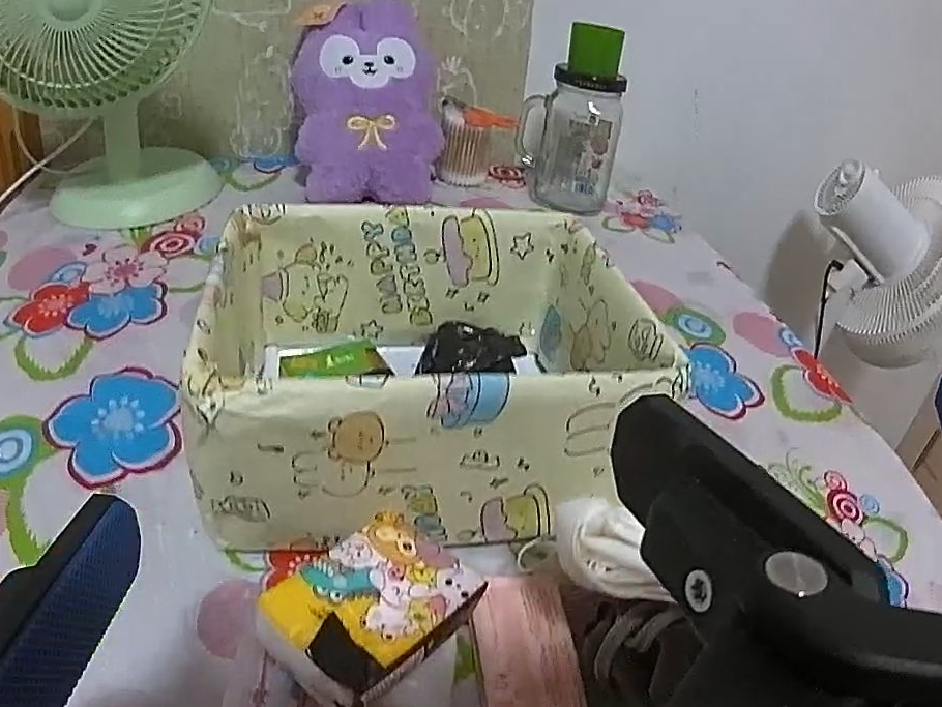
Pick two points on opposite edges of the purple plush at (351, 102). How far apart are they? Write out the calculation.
Real size: about 12.7 cm
Edge pixels: (300, 105), (433, 99)
Size in pixels = sqrt((433 - 300)^2 + (105 - 99)^2) = 133 px
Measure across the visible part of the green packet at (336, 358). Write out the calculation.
Real size: about 5.4 cm
Edge pixels: (279, 361), (381, 356)
Size in pixels = sqrt((381 - 279)^2 + (361 - 356)^2) = 102 px
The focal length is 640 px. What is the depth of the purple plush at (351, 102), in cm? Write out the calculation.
Distance from the camera = focal length * real size / size in pixels = 640 * 12.7 / 133 = 61.1 cm
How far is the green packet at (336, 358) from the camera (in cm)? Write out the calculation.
Distance from the camera = focal length * real size / size in pixels = 640 * 5.4 / 102 = 33.9 cm
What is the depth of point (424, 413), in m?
0.218
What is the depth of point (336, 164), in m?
0.562
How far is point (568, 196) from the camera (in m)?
0.603
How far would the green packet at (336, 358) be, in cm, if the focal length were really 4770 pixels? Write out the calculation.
Distance from the camera = focal length * real size / size in pixels = 4770 * 5.4 / 102 = 252.5 cm
